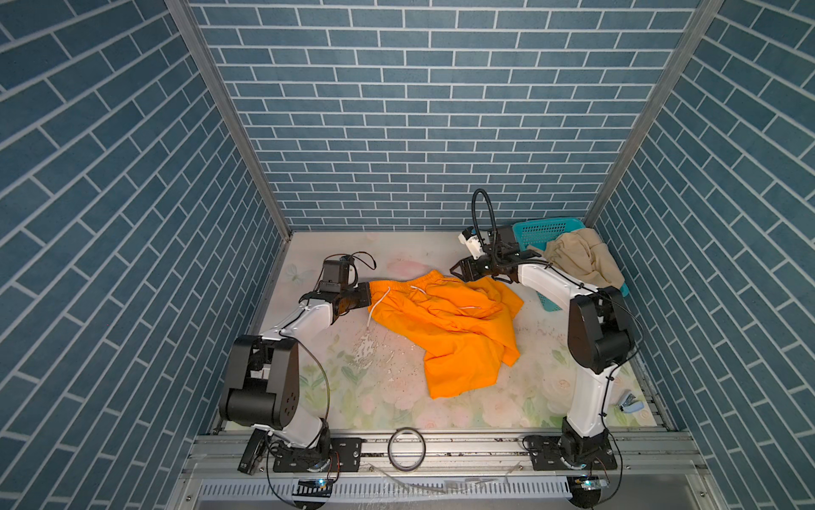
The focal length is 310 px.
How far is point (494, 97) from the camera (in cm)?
88.7
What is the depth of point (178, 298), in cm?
72.7
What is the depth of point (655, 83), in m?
0.863
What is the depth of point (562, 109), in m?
0.915
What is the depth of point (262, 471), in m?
0.727
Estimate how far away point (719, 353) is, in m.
0.703
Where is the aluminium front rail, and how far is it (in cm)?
(444, 472), 73.4 cm
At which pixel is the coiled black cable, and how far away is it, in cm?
(418, 463), 73.3 cm
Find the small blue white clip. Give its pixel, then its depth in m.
(630, 404), 0.809 m
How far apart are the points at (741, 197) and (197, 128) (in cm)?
127.0
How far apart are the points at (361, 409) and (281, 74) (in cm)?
92.4
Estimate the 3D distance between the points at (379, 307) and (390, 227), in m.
0.449
